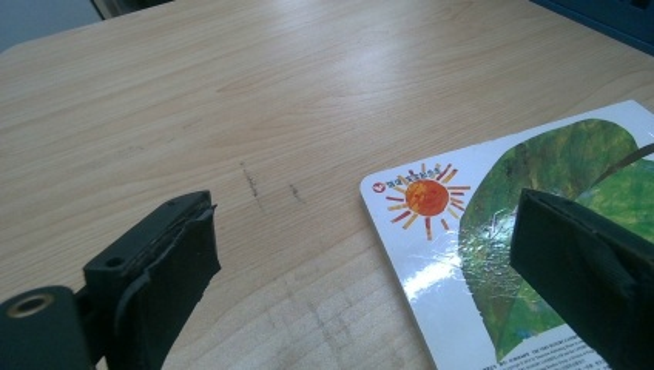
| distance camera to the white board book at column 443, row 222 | 0.165 m |
